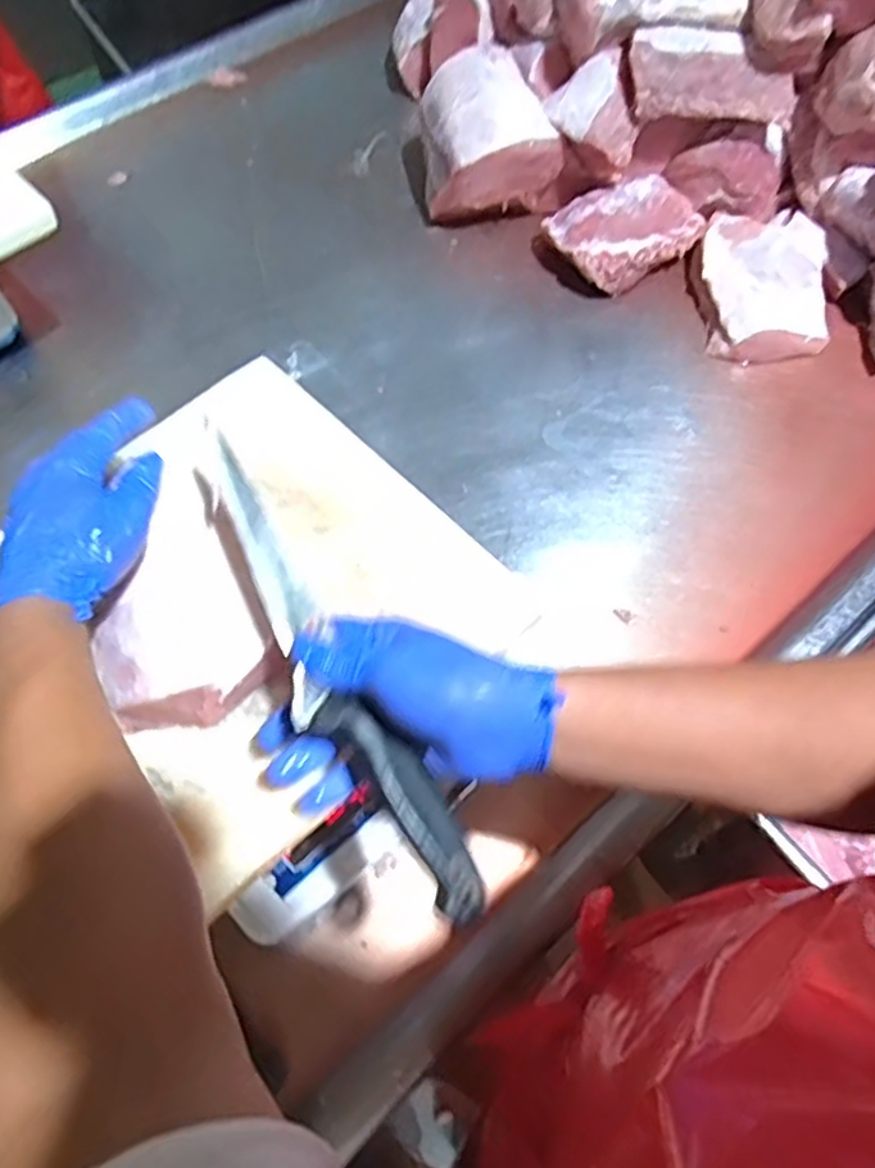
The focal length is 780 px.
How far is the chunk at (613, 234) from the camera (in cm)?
91.3
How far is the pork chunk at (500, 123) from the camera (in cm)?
93.8
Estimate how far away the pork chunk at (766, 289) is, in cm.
87.6
